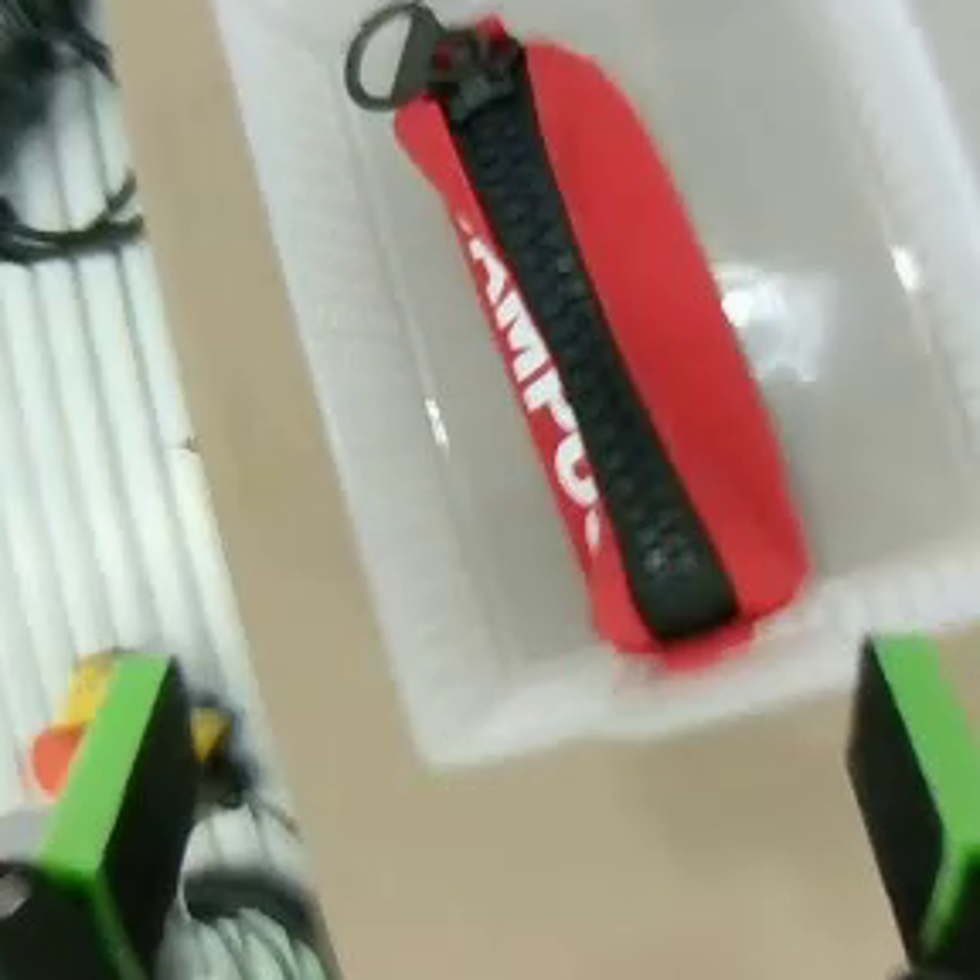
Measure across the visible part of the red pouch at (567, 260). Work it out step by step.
Actual size ≈ 20.9 cm
Opposite edges: (460, 30), (743, 637)
Apparent size = √((743 - 460)² + (637 - 30)²) = 670 px
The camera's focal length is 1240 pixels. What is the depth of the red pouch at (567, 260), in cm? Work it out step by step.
Depth = focal length × actual size / apparent size = 1240 × 20.9 / 670 = 38.7 cm
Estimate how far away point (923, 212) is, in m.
0.400
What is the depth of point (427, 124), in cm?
39.5
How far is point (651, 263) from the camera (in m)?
0.393
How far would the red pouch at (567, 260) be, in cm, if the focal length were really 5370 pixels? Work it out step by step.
Depth = focal length × actual size / apparent size = 5370 × 20.9 / 670 = 167.5 cm
